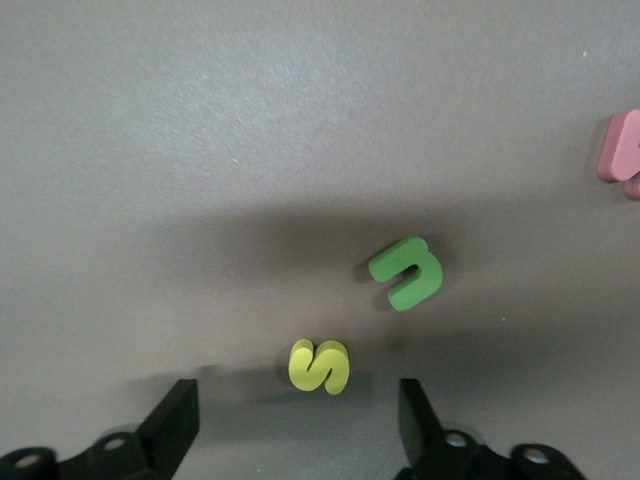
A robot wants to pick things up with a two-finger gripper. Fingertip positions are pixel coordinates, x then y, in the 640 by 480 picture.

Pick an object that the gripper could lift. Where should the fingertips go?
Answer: [[317, 408], [322, 317]]

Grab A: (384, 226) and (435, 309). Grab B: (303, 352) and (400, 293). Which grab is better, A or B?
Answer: A

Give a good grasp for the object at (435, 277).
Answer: [[356, 301], [456, 240]]

